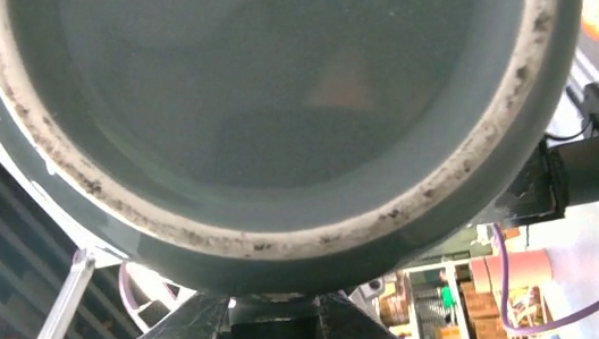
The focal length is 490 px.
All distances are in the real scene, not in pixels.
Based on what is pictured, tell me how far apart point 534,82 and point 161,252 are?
7.2 centimetres

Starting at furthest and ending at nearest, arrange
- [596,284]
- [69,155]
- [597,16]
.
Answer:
[596,284], [597,16], [69,155]

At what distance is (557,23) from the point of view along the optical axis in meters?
0.086

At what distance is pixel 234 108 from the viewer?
9.2cm

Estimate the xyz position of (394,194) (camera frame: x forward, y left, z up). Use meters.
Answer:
(0.089, -0.017, -0.005)

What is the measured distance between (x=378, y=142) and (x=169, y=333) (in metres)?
0.051

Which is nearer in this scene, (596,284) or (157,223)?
(157,223)

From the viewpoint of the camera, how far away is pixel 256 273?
87 mm

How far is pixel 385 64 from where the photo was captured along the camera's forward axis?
0.091 m

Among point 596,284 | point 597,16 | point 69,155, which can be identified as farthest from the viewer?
point 596,284

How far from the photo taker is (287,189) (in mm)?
93

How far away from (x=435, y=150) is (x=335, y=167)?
18 millimetres

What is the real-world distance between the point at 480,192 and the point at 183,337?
59 mm

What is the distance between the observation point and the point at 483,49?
0.295 feet

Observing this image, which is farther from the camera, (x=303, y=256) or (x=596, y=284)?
(x=596, y=284)

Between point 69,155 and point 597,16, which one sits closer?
point 69,155

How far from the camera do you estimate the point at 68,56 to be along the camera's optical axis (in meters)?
0.090

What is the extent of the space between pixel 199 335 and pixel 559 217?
0.463 metres

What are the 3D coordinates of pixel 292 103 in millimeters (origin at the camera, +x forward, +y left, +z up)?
(92, 1, 12)

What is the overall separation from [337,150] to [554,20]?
43 mm

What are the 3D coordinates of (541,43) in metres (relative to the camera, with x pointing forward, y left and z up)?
(0.086, -0.041, 0.021)

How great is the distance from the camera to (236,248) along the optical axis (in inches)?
3.39

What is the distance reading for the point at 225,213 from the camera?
90 mm
